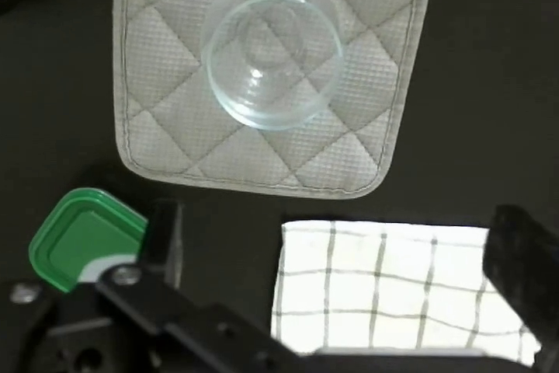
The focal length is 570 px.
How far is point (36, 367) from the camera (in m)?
0.097
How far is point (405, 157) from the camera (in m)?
0.430
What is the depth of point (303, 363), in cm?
8.4
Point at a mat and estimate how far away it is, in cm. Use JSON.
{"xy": [256, 163], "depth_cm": 43.5}
